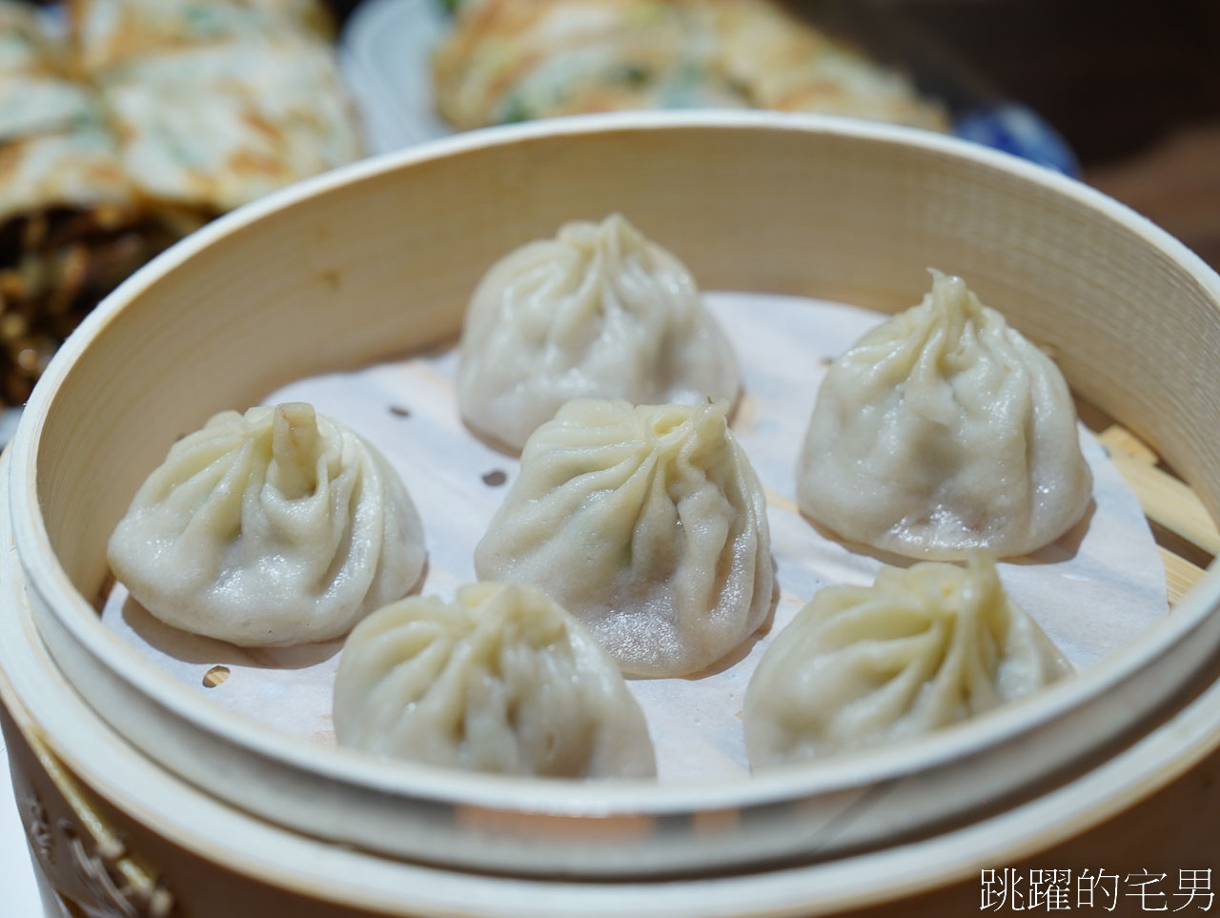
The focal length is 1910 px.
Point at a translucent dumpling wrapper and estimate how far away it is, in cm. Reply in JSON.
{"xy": [488, 688], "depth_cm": 28.7}
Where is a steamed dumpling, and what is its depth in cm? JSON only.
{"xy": [893, 663], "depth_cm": 29.7}
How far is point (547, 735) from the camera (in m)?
0.290
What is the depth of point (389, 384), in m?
0.409
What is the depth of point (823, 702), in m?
0.296
